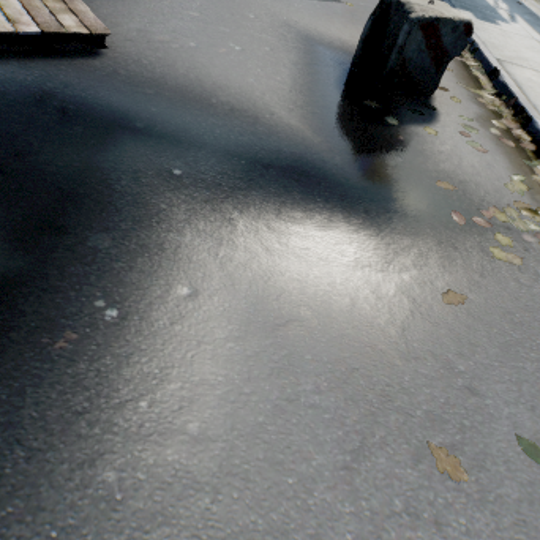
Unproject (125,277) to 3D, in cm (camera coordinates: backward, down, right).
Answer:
(-250, 2, -70)

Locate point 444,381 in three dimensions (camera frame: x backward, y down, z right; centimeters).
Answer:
(-255, 53, 86)

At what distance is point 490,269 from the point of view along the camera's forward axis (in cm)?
331

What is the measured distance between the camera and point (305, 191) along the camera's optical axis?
3404 mm

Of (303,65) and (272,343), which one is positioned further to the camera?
(303,65)

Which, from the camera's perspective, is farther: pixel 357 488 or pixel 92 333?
pixel 92 333

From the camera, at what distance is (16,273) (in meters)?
2.36

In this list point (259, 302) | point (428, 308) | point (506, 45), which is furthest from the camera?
point (506, 45)

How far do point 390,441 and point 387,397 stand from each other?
8.4 inches

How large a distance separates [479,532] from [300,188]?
2.15m

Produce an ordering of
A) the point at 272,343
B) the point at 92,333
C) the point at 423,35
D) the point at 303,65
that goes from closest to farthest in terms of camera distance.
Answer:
the point at 92,333 < the point at 272,343 < the point at 423,35 < the point at 303,65

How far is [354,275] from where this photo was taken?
9.61 feet

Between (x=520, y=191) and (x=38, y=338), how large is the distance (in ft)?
12.5

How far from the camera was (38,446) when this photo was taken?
6.19 feet

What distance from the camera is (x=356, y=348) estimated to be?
2553mm

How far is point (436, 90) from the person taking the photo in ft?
18.1

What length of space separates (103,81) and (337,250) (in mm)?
2267

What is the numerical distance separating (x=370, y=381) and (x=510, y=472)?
27.2 inches

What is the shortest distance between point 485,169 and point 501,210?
0.63 metres

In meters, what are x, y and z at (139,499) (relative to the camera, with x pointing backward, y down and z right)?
(-1.85, 0.76, -0.44)

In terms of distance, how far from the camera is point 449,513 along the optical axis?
2.09 metres

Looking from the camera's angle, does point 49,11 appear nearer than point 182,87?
No

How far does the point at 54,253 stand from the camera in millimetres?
2494
